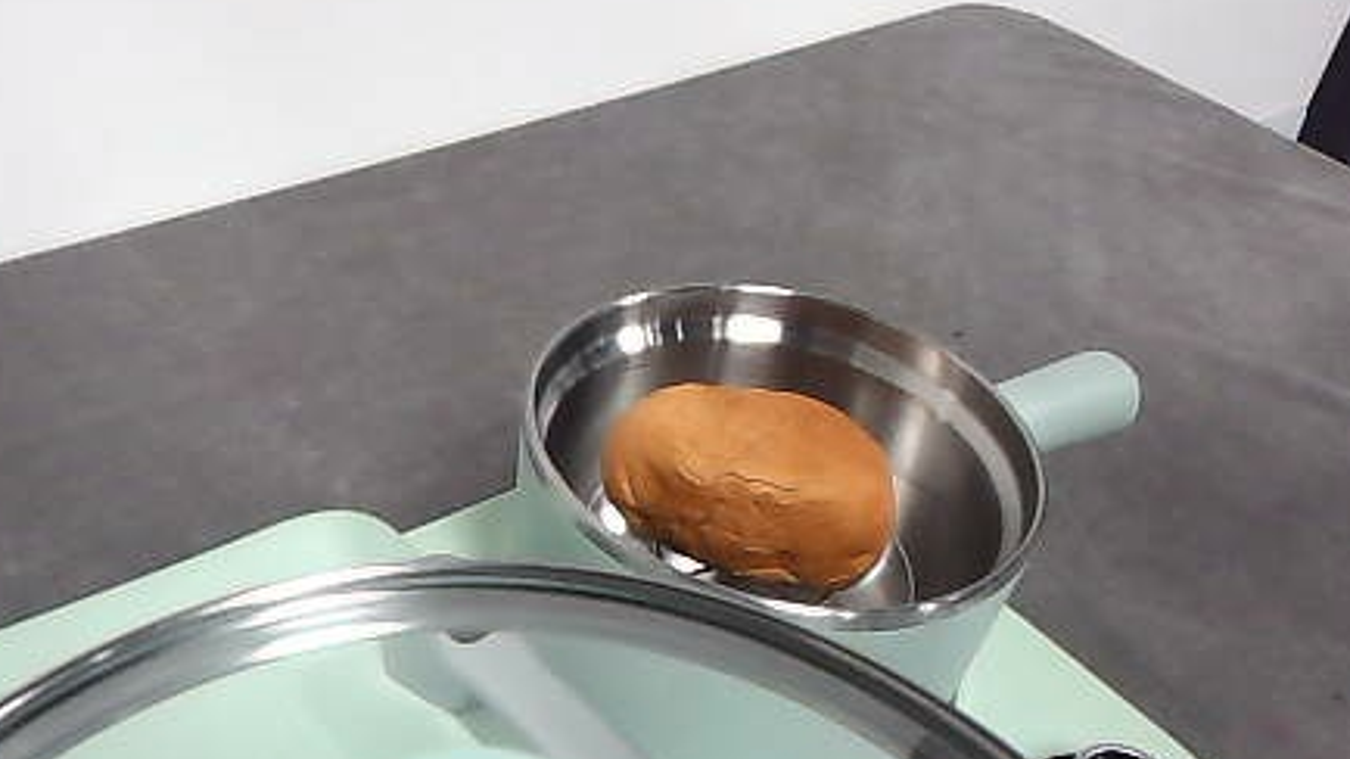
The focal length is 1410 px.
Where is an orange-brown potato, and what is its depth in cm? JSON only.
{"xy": [748, 480], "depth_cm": 42.1}
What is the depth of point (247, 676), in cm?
40.5
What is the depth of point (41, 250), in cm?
72.7
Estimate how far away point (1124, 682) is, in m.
0.558
